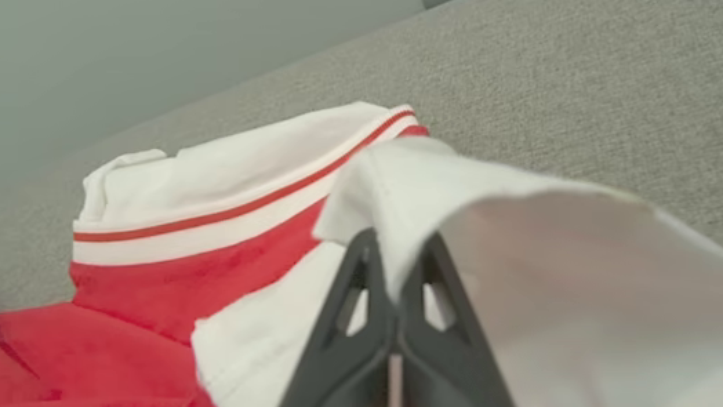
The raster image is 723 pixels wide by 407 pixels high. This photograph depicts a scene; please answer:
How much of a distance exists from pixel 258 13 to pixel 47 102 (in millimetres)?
303

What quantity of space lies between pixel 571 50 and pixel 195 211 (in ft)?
0.493

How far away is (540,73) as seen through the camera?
251 millimetres

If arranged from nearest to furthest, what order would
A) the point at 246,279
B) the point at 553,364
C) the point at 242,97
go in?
the point at 553,364 < the point at 246,279 < the point at 242,97

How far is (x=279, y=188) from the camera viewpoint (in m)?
0.233

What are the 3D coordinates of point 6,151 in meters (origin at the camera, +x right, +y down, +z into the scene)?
(-0.453, -0.067, 0.866)

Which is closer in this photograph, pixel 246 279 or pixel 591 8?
pixel 246 279

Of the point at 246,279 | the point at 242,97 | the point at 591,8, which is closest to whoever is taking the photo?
the point at 246,279

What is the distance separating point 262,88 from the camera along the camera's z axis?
0.368m

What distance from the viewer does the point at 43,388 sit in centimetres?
23.7

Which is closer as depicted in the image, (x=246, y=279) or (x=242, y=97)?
(x=246, y=279)

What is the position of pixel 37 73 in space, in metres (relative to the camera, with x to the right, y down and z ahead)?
(-0.365, -0.146, 0.764)

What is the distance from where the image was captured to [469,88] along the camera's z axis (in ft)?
0.872

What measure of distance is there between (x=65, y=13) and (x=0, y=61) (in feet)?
0.398

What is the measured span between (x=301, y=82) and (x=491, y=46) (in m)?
0.108

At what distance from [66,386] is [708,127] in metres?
0.223

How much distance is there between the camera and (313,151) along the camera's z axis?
0.235 meters

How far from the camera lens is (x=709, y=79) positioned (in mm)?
208

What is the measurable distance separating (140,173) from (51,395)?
8.4cm

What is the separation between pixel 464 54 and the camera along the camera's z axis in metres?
0.289

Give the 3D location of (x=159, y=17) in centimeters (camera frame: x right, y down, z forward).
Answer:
(-20.5, -19.0, 68.9)

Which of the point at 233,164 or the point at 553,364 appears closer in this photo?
the point at 553,364

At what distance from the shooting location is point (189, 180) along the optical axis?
0.243 metres
